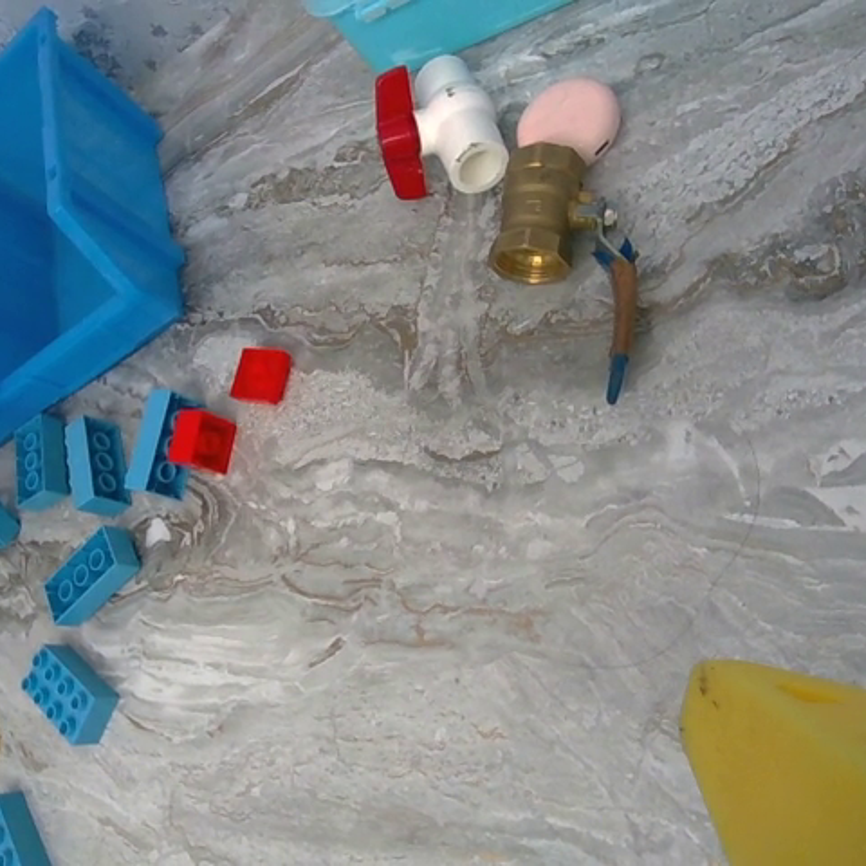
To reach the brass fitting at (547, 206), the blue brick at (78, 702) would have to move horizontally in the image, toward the right.
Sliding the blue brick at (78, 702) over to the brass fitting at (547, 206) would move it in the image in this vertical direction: up.
